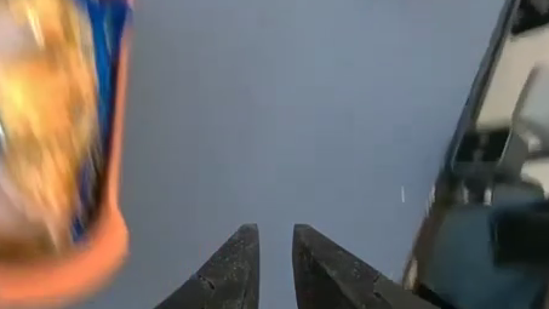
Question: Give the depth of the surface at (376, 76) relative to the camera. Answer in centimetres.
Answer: 33.8 cm

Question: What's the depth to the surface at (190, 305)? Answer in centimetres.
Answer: 6.0 cm

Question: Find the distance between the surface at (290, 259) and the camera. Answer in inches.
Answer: 11.1 in

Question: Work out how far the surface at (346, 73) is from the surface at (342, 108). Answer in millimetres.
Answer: 29 mm

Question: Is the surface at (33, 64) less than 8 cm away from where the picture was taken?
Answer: no

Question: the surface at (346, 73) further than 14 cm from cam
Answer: yes

